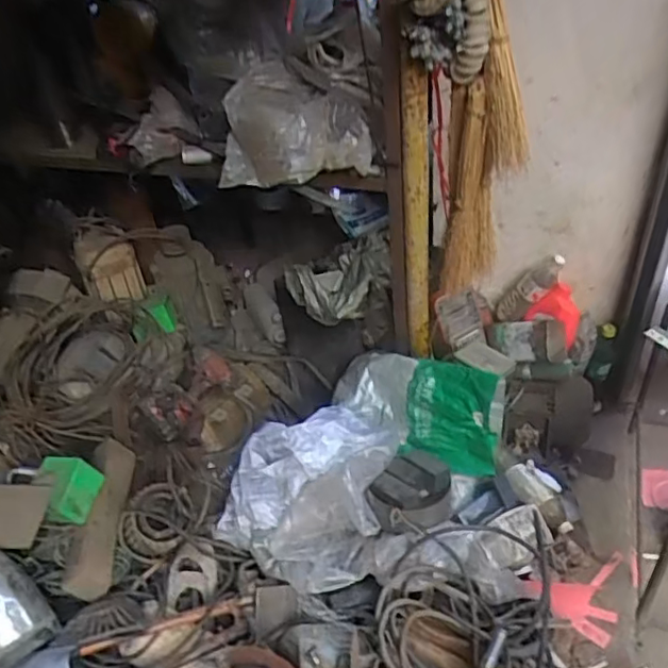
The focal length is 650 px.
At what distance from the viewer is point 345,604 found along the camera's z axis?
1.28m

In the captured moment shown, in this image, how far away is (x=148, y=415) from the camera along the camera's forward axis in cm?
160.1

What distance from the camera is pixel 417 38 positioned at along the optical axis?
102.0 centimetres

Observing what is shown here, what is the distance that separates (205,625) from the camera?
128.8 centimetres

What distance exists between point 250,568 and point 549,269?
0.99 m

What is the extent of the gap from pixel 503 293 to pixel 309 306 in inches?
20.14

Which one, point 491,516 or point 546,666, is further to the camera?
point 491,516

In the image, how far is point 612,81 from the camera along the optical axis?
4.458 feet

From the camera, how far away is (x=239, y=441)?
5.556ft

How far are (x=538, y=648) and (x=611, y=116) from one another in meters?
1.02

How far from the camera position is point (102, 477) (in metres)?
1.44

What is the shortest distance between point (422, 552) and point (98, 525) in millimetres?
685

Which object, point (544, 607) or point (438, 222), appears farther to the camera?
point (438, 222)

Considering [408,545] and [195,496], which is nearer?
[408,545]

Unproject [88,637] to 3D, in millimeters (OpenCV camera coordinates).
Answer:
(-456, 565, 1202)

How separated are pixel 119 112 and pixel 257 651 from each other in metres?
1.40

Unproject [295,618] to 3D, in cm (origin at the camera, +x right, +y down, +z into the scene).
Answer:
(-7.6, 55.7, 126.4)

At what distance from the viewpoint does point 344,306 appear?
1.62 m

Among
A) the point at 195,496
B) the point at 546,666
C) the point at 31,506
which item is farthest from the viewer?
the point at 195,496

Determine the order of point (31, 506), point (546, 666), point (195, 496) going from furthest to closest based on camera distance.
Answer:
point (195, 496) → point (31, 506) → point (546, 666)

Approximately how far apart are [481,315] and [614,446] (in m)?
0.48

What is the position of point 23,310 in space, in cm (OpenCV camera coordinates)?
(-82.7, -6.4, 172.1)

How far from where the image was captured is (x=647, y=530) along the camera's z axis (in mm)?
1623
